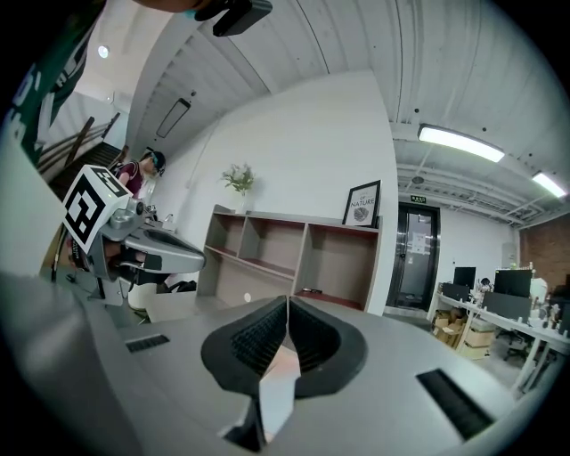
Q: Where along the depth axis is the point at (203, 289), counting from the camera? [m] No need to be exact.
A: 0.75 m
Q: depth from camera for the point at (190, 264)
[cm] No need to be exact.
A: 14 cm
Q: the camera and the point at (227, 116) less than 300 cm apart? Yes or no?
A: yes
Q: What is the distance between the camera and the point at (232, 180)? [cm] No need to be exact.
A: 74 cm
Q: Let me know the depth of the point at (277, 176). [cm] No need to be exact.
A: 80 cm
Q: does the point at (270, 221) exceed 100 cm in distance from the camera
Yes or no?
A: no
